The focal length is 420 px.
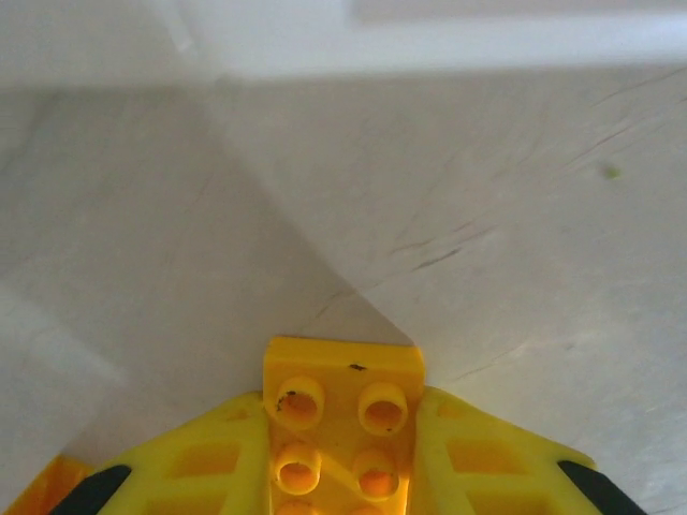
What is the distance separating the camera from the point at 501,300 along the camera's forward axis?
8.5 cm

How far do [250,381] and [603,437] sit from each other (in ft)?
0.262

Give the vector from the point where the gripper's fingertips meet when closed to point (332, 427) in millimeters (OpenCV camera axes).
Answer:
(-2, -1, -9)

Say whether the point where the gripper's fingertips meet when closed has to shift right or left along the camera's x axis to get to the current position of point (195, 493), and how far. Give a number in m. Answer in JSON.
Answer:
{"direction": "left", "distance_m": 0.020}

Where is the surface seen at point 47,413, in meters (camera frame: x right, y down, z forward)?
(-0.071, 0.038, 0.102)

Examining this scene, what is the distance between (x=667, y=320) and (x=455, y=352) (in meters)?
0.042

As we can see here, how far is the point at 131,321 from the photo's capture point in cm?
9.2

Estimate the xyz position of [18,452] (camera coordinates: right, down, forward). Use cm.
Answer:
(-8.1, 4.9, 10.6)

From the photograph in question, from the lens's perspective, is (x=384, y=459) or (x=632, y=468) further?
(x=632, y=468)

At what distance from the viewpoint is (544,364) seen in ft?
0.290

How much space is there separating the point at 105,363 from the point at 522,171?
0.098 meters

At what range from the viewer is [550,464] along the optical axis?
0.202ft

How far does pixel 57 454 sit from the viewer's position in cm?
10.6

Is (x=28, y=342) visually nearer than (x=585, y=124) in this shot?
No

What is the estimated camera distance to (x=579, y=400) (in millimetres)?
91

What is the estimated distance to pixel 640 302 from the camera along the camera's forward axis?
0.271 ft

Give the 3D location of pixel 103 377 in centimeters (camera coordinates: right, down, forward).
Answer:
(-5.4, 2.8, 9.7)

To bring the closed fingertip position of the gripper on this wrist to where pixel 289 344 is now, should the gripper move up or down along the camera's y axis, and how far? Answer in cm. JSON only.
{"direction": "up", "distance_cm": 1.7}

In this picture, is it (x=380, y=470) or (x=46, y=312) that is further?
(x=46, y=312)

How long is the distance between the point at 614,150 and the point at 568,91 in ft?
0.045

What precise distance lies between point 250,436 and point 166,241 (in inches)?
1.64

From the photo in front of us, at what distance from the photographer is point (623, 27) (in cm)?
6.8

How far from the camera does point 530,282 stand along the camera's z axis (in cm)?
8.3

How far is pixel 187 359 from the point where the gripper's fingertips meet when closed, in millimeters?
37

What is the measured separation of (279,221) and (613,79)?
0.064m
